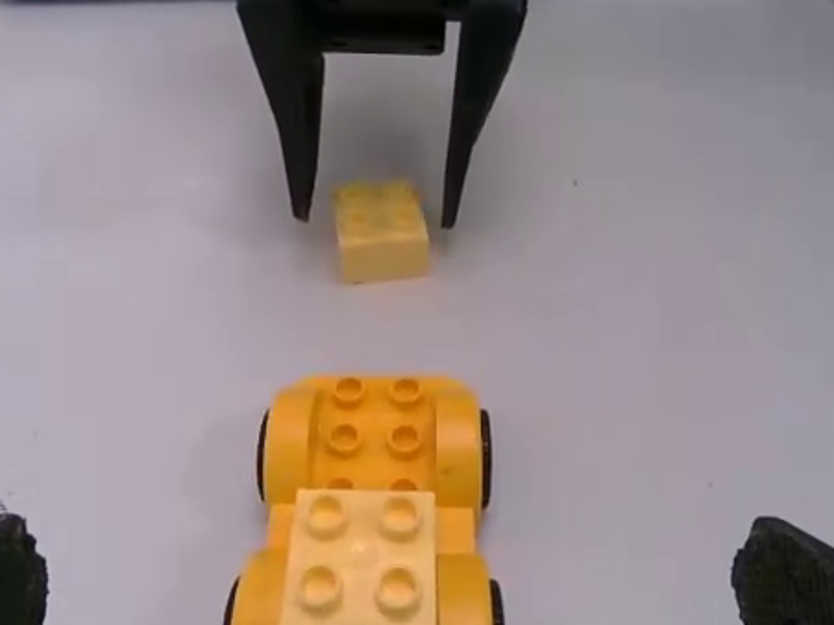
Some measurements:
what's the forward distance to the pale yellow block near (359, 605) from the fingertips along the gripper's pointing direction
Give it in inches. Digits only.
1.3
